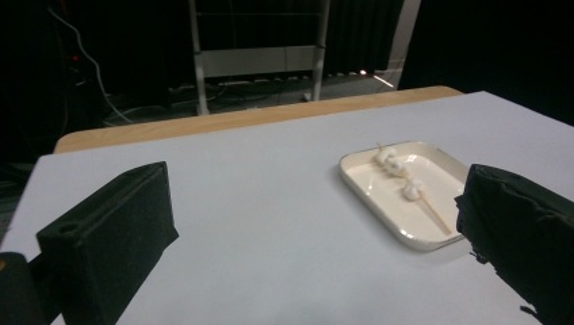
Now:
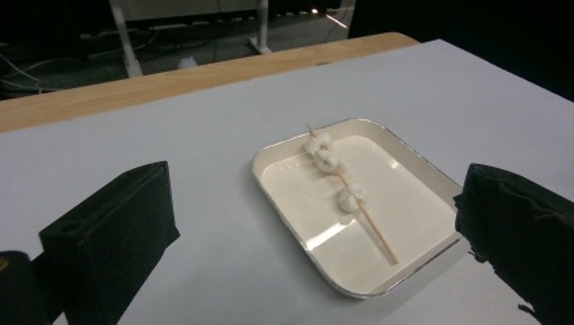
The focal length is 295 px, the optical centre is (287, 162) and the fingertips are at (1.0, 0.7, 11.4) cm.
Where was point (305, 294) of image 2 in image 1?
[382, 246]
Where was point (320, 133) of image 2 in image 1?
[387, 148]
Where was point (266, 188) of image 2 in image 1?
[353, 180]
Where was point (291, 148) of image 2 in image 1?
[365, 158]
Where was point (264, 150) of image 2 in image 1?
[347, 157]
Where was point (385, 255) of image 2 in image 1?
[441, 228]
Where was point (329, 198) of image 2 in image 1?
[396, 191]
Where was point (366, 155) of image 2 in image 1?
[423, 166]
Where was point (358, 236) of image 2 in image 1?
[419, 215]
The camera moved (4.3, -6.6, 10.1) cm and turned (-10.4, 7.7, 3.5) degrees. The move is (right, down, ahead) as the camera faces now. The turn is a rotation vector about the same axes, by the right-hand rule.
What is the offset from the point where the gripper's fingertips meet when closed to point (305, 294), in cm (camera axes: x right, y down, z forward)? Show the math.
Match in image 1: (382, 246)
Lens distortion: small
With the camera's turn undone = (382, 246) rotated by (10.4, -7.7, -3.5) degrees = (340, 184)
Disparity in y = 184 − 294 = -110 px
Pixels from centre = 184 − 162 = 22 px
Depth = (focal length × move down − pixels from centre × move ahead) ÷ disparity = (295 × (-6.6) − 22 × 10.1) ÷ (-110) = (-1947 − 222.2) ÷ (-110) = -2169.2 ÷ (-110) = 19.7 cm
Right of the camera = (x − centre x) × depth ÷ focal length = (305 − 287) × 19.7 ÷ 295 = 1.2 cm
Down from the camera = (y − centre y) × depth ÷ focal length = (294 − 162) × 19.7 ÷ 295 = 8.8 cm
From the fingertips = (right, down, depth) − fingertips = (1.2, 8.8, 19.7) − (1.0, 0.7, 11.4) = (0.2, 8.1, 8.3) cm
If I closed now, would that point be between the fingertips? no
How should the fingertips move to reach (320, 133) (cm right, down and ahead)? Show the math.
Match in image 1: (387, 148)
Lens distortion: small
With the camera's turn undone = (387, 148) rotated by (10.4, -7.7, -3.5) degrees = (344, 90)
Disparity in y = 90 − 133 = -43 px
Pixels from centre = 90 − 162 = -72 px
Depth = (focal length × move down − pixels from centre × move ahead) ÷ disparity = (295 × (-6.6) − (-72) × 10.1) ÷ (-43) = (-1947 − (-727.2)) ÷ (-43) = -1219.8 ÷ (-43) = 28.4 cm
Right of the camera = (x − centre x) × depth ÷ focal length = (320 − 287) × 28.4 ÷ 295 = 3.2 cm
Down from the camera = (y − centre y) × depth ÷ focal length = (133 − 162) × 28.4 ÷ 295 = -2.8 cm
From the fingertips = (right, down, depth) − fingertips = (3.2, -2.8, 28.4) − (1.0, 0.7, 11.4) = (2.2, -3.5, 17.0) cm
If I closed now, would that point be between the fingertips? no
